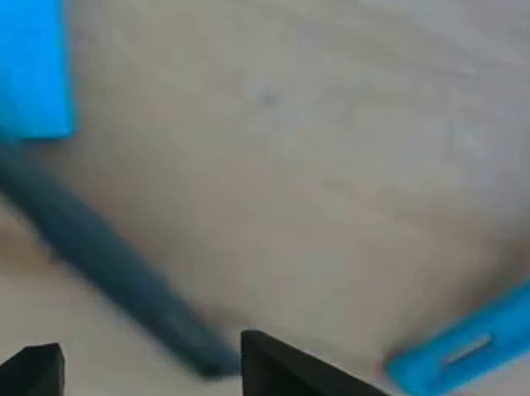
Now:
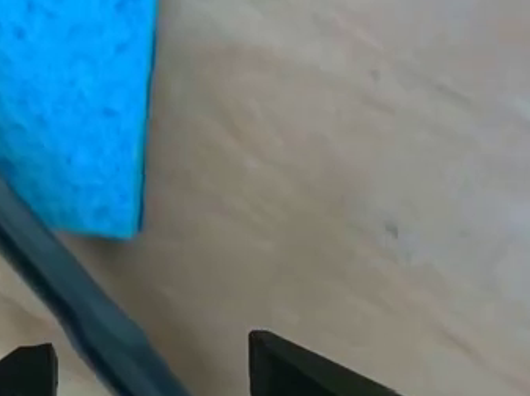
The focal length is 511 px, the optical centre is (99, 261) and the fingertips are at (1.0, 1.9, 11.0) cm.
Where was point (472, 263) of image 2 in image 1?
[332, 116]
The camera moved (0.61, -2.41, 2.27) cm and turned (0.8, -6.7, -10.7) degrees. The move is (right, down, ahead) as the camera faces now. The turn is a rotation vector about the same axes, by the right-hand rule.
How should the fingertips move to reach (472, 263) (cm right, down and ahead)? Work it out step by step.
Match in image 1: (332, 116)
Lens distortion: small
Without the rotation = (332, 116) rotated by (-0.8, 6.7, 10.7) degrees = (432, 169)
Shift in y = 169 - 263 = -94 px
Pixels from centre = 169 - 261 = -92 px
Depth = (focal length × move down - pixels from centre × move ahead) / shift = (511 × (-2.41) - (-92) × 2.27) / (-94) = (-1231.51 - (-208.84)) / (-94) = -1022.67 / (-94) = 10.9 cm
Right of the camera = (x - centre x) × depth / focal length = (472 - 99) × 10.9 / 511 = 8.0 cm
Down from the camera = (y - centre y) × depth / focal length = (263 - 261) × 10.9 / 511 = 0.0 cm
Offset = (right, down, depth) - fingertips = (8.0, 0.0, 10.9) - (1.0, 1.9, 11.0) = (7.0, -1.9, -0.1) cm
Would the fingertips close on that exact spot? no
